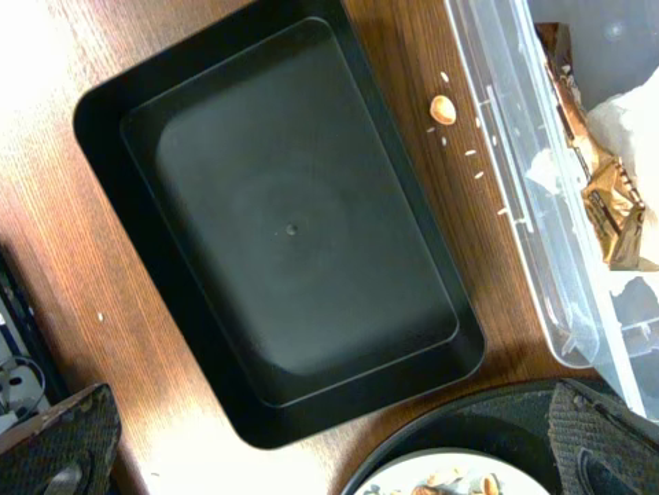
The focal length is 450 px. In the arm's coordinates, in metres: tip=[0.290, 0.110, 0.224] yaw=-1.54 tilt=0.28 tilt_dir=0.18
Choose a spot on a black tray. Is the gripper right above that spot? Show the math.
Black tray: at (240, 139)
Spot straight below the gripper: (351, 238)
Error right in the image ≈ -0.078 m
Error up in the image ≈ 0.069 m
Image right, in the arm's axes = (cos(yaw), sin(yaw)) = (cos(-1.54), sin(-1.54)) = (0.031, -1.000)
Image up, in the arm's axes = (-sin(yaw), cos(yaw)) = (1.000, 0.031)
Move = error right × image right + error up × image up = -0.078 × (0.031, -1.000) + 0.069 × (1.000, 0.031) = (0.067, 0.080) m
Goal = tip + move = (0.290, 0.110) + (0.067, 0.080) = (0.357, 0.190) m
Length of the move = √(0.067² + 0.080²) = 0.104 m
Lined up (within 0.02 m)? 0.104 ≥ 0.02, so no
